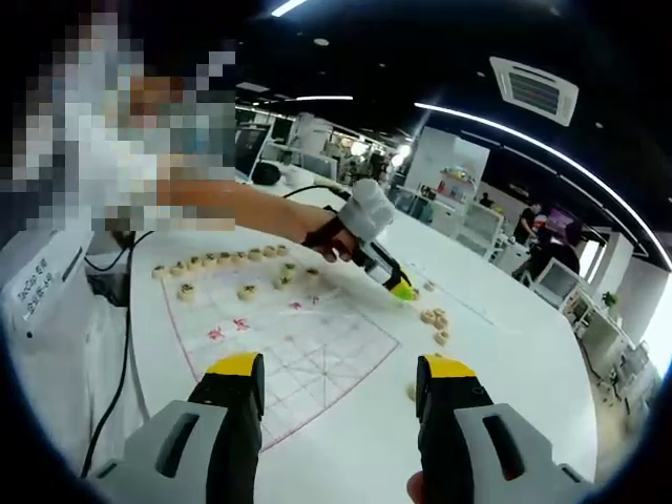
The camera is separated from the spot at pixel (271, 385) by 18.8 centimetres.
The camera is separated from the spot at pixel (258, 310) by 27.8 centimetres.
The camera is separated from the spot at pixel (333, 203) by 92.6 centimetres.
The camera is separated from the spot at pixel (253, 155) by 77.9 centimetres.
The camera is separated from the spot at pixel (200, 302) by 24.9 centimetres.
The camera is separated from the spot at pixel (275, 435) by 14.2 centimetres.
